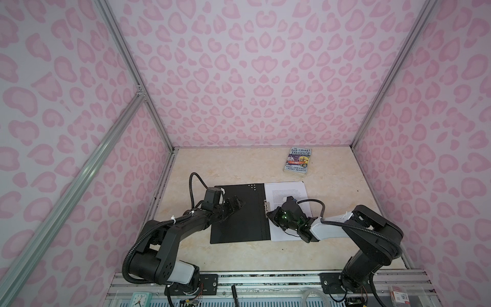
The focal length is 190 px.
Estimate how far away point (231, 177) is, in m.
1.09
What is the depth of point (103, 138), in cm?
72.1
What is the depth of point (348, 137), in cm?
122.1
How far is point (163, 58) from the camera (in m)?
0.86
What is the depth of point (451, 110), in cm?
66.4
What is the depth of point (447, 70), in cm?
67.4
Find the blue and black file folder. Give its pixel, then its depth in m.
(244, 224), 0.906 m
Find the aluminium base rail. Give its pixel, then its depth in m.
(381, 288), 0.736 m
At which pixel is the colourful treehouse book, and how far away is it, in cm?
(298, 162), 112.1 cm
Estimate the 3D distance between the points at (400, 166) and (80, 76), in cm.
133.3
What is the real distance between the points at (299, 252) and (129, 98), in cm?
102.8
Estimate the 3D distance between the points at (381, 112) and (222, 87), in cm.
84.8
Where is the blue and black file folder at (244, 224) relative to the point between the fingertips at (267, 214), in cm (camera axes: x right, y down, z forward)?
-11.1, 4.7, -1.1
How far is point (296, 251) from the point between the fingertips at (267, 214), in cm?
19.9
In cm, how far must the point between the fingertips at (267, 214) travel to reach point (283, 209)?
20.6
